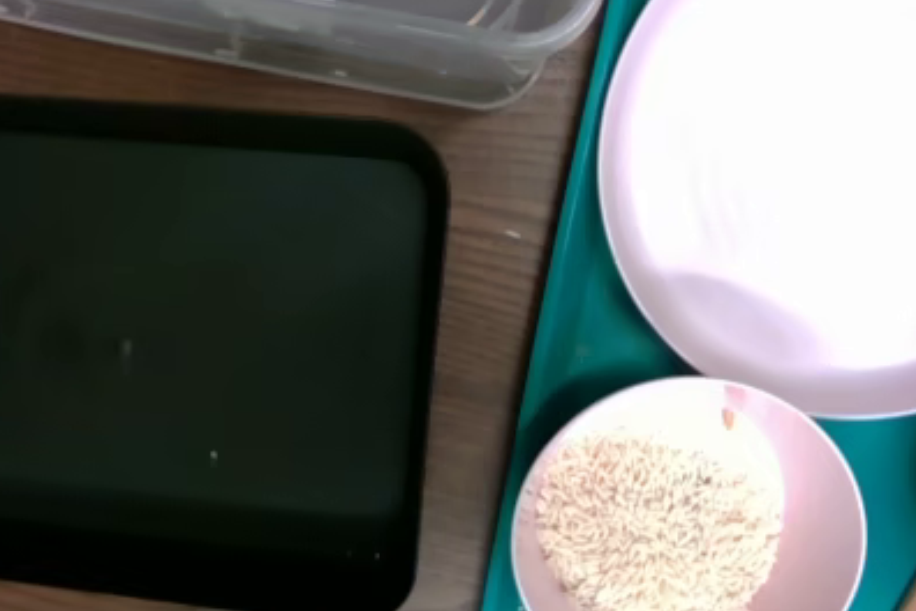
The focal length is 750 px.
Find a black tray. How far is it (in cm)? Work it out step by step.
Pixel: (89, 299)
Opposite edges: (55, 584), (89, 102)
Size in pixels = √((89 - 55)² + (584 - 102)²) = 483 px
True size ≈ 19.4 cm
Distance from the camera = focal length × true size / size in pixels = 750 × 19.4 / 483 = 30.1 cm
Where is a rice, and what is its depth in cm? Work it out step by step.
Pixel: (658, 508)
Opposite edges: (543, 553), (780, 523)
Size in pixels = √((780 - 543)² + (553 - 523)²) = 239 px
True size ≈ 9.2 cm
Distance from the camera = focal length × true size / size in pixels = 750 × 9.2 / 239 = 28.9 cm
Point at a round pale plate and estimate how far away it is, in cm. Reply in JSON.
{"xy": [875, 140], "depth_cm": 27.0}
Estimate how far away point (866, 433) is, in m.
0.292
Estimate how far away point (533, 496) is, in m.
0.288
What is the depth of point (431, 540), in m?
0.323
